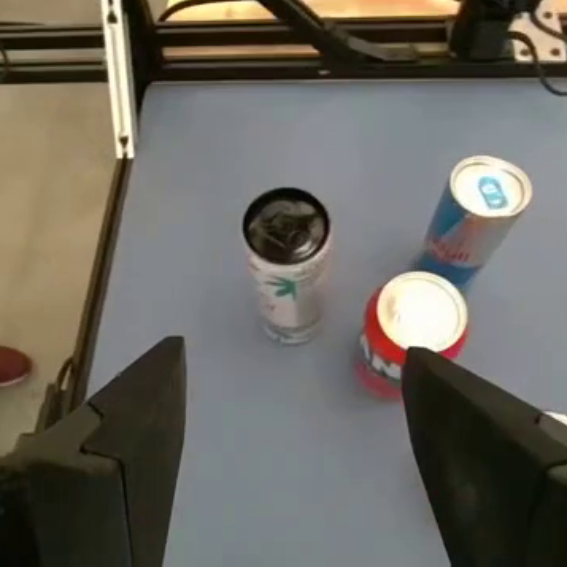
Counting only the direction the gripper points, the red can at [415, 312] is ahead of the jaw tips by 19.9cm.
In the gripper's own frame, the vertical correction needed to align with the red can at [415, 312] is 7.4cm down.
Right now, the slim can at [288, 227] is 21.7cm from the gripper tips.
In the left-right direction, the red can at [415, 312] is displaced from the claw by 9.0cm right.
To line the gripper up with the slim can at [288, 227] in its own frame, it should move 1.1cm right and 2.4cm down.
